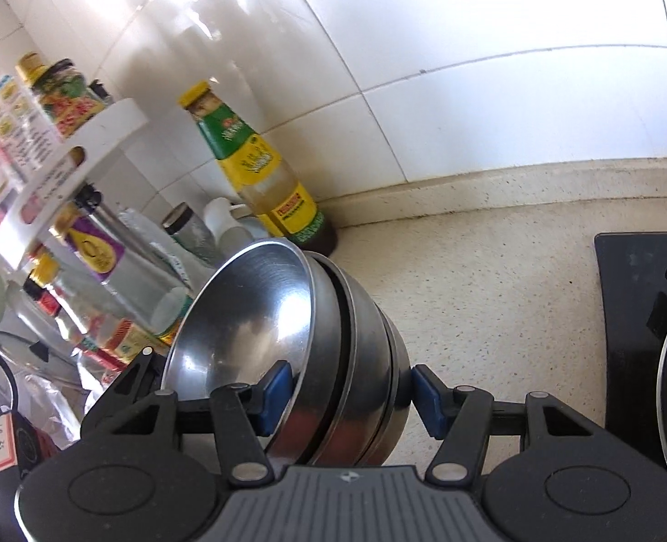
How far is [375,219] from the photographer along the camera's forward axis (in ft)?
1.42

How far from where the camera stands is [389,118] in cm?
33.0

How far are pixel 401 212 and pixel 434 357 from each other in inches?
7.74

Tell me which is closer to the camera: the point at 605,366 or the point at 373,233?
the point at 605,366

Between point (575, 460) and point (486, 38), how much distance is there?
311 mm

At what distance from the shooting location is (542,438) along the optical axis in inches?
2.27

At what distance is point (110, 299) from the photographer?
0.30 meters

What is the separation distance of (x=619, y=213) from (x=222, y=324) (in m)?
0.37

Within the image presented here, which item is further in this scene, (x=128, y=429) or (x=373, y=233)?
(x=373, y=233)

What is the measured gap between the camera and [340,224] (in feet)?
1.52

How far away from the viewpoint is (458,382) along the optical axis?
0.25m

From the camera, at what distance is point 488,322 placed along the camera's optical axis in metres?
0.27

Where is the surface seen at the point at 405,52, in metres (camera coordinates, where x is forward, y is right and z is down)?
(0.266, 0.064, -0.205)

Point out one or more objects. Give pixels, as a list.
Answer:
- gas stove [652,339]

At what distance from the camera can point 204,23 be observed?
0.950 ft

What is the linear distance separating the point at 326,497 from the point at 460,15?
328mm

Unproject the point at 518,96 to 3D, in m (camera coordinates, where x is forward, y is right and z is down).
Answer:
(0.255, 0.170, -0.167)

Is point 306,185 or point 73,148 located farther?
point 306,185
